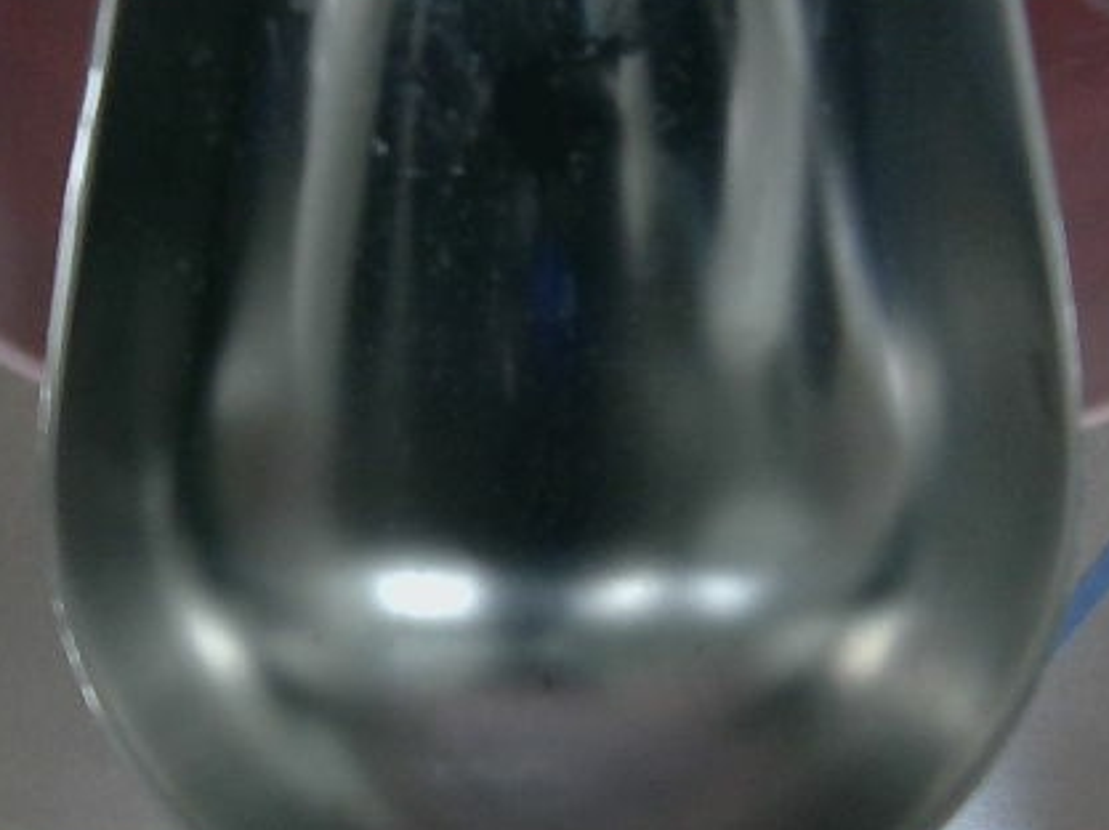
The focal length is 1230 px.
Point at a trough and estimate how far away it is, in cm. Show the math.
Location: (554, 421)
Edge pixels: (51, 476), (1075, 476)
Apparent span = 1075 - 51 = 1024 px
Physical span ≈ 9.8 cm
Distance = focal length · physical span / apparent span = 1230 · 9.8 / 1024 = 11.8 cm
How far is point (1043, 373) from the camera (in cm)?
11.8
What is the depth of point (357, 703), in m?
0.116
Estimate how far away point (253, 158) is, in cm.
12.2
